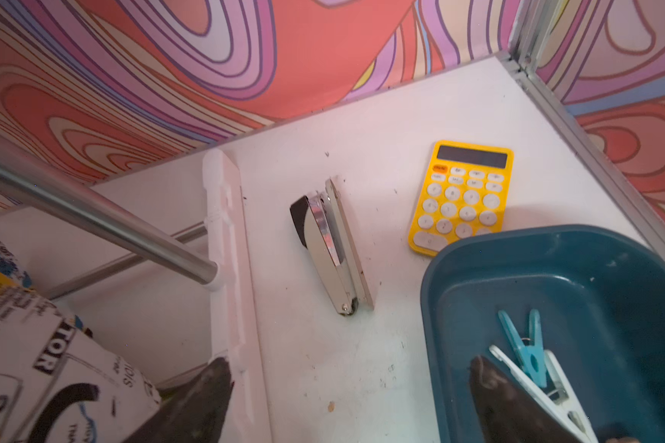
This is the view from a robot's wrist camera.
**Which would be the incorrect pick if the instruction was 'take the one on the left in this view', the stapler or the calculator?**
The calculator.

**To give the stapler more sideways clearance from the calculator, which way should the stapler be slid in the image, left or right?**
Left.

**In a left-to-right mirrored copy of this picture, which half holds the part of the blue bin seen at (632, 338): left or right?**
Left.

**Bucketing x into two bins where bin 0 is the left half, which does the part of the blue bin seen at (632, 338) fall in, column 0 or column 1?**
Column 1.

